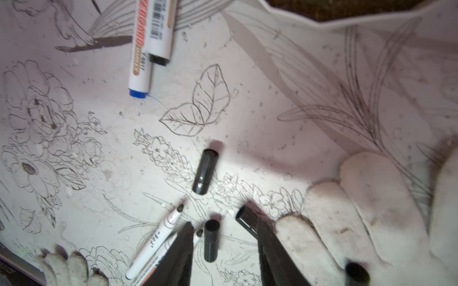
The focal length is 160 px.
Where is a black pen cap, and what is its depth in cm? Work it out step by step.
Pixel: (211, 243)
Edges: (210, 262), (212, 219)
Apparent size = √((212 − 210)² + (262 − 219)²) = 43 px
True size ≈ 3.7 cm
Depth = focal length × true size / apparent size = 160 × 3.7 / 43 = 13.8 cm
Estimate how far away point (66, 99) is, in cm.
15.9
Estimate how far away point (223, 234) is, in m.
0.15
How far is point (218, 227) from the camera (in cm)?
14.1
